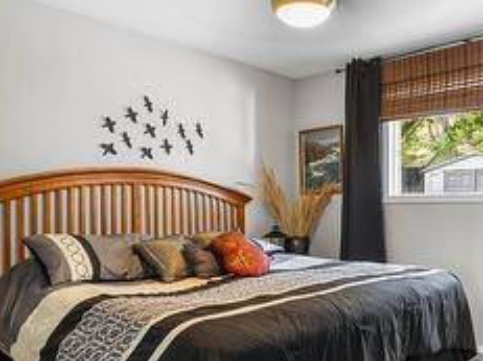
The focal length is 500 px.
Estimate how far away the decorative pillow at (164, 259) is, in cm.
291.5
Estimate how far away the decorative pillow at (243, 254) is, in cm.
307.4
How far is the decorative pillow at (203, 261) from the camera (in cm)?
301.1
